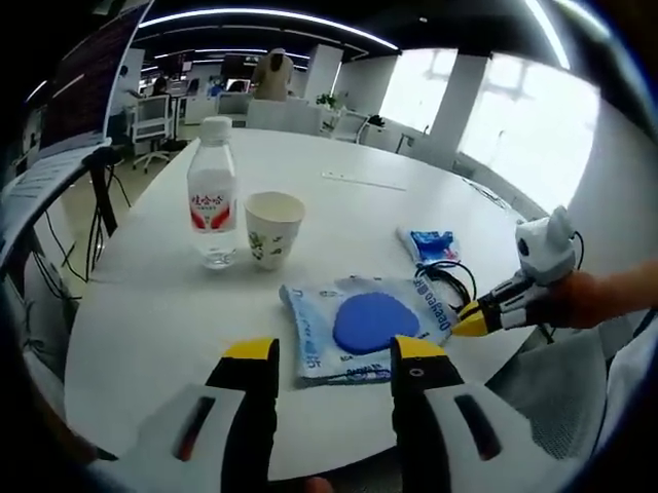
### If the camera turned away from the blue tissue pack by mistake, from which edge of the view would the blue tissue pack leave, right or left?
right

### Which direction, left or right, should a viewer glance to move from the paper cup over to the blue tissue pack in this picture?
right

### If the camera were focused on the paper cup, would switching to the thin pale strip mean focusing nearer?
no

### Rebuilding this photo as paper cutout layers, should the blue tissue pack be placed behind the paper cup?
yes

